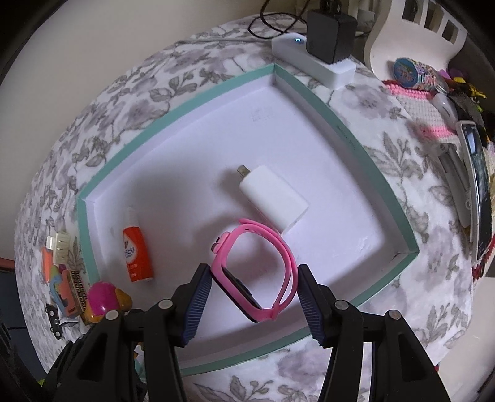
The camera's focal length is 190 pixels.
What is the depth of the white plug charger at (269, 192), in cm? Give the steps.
Real size ≈ 2.6 cm
Endpoints: (255, 207), (283, 179)
Apparent size = √((283 − 255)² + (207 − 179)²) = 40 px
Distance from the camera = focal length × real size ÷ apparent size = 190 × 2.6 ÷ 40 = 12.3 cm
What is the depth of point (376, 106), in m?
0.16
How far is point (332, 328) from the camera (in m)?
0.06
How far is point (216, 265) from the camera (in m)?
0.11
